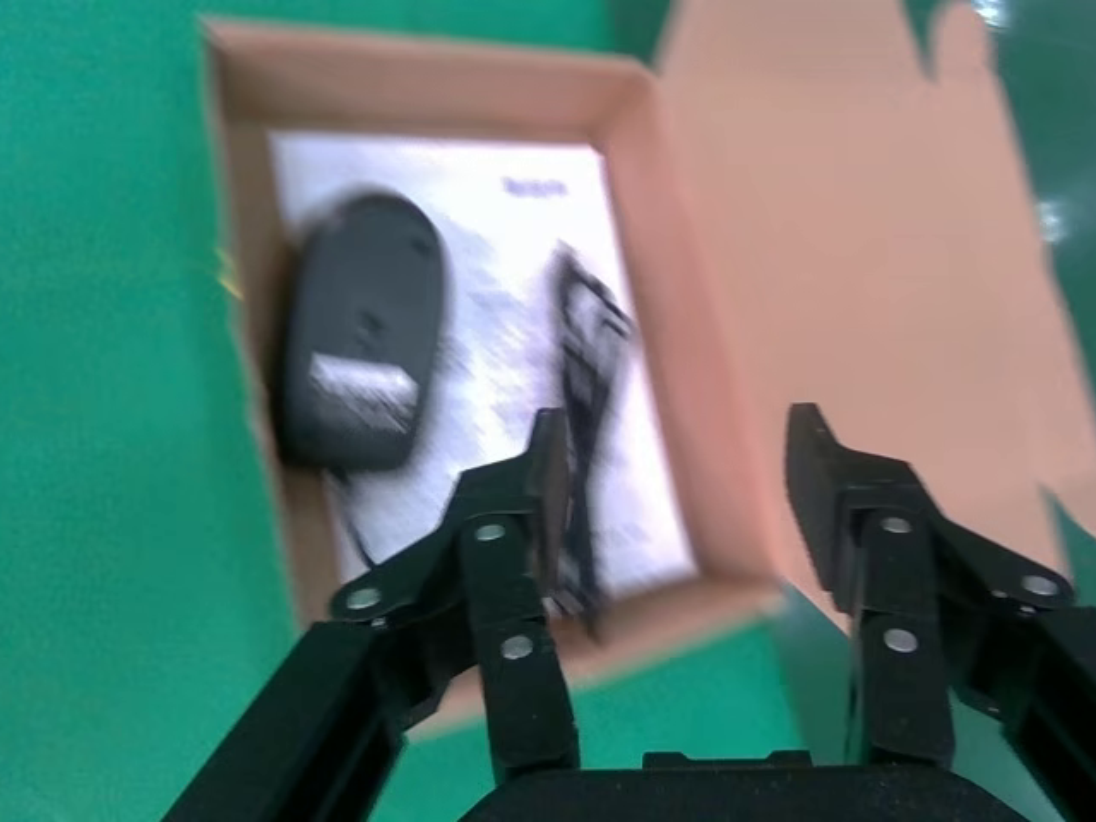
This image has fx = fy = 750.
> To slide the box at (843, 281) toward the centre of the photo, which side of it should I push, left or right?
Right
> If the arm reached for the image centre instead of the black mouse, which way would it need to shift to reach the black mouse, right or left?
Left
